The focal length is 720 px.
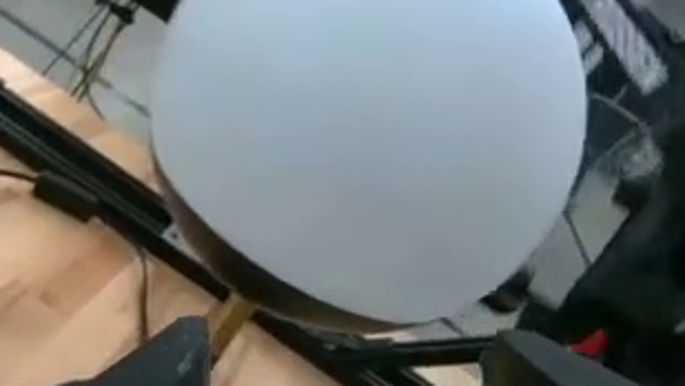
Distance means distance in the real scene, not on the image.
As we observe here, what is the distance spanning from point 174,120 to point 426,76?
0.106 metres

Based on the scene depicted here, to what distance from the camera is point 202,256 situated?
0.312 metres

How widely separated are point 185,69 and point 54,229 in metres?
0.394

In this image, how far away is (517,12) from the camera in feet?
1.008

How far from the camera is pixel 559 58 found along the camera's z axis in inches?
12.39

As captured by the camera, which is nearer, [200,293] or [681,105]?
[681,105]

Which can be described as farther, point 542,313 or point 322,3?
point 542,313

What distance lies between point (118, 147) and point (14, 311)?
311 millimetres

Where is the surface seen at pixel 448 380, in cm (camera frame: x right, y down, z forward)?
(12.3, 21.9, 83.9)

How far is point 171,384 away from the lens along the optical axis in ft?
0.260

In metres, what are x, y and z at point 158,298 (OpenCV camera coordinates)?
(-0.170, 0.097, 0.648)

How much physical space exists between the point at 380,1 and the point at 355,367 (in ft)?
1.598

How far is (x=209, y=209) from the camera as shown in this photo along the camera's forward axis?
28.9 cm

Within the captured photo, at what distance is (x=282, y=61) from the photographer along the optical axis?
0.964ft

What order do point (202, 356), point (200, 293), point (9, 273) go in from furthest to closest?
point (200, 293)
point (9, 273)
point (202, 356)

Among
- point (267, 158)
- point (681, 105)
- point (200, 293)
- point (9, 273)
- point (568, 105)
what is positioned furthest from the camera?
point (200, 293)

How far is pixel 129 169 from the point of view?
0.777 meters

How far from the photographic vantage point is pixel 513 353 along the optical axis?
9.8 cm

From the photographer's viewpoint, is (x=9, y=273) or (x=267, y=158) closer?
(x=267, y=158)

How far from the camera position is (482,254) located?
0.319 meters

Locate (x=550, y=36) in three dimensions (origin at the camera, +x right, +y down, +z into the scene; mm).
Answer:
(87, -66, 313)

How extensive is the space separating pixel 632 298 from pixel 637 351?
36 millimetres

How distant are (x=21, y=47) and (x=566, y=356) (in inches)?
114.99
